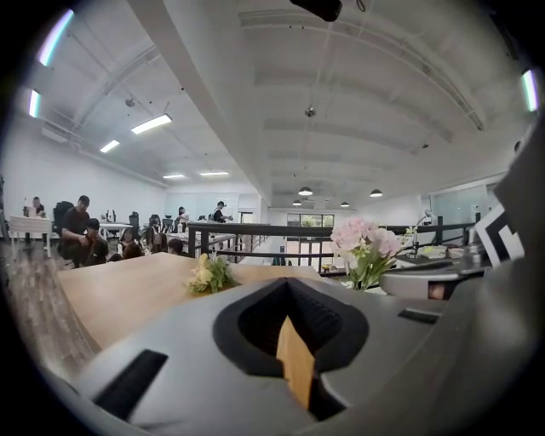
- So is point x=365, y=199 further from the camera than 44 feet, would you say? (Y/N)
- N
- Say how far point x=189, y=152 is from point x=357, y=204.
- 25.6 feet
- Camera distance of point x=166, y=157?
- 12.7 feet
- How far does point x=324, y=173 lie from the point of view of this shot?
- 17.7 feet
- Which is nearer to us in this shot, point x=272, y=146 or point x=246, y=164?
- point x=246, y=164
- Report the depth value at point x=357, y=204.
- 19.8 feet
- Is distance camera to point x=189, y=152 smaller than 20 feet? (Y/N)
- Y
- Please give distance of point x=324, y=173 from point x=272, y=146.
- 9.0 feet
